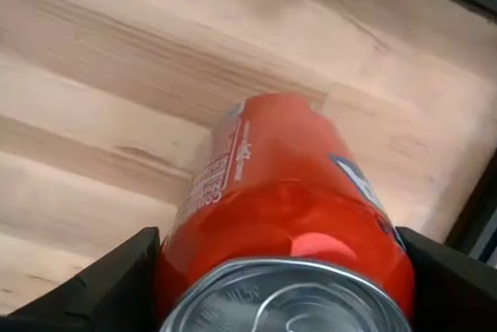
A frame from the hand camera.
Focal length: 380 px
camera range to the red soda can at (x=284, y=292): 3.0 inches
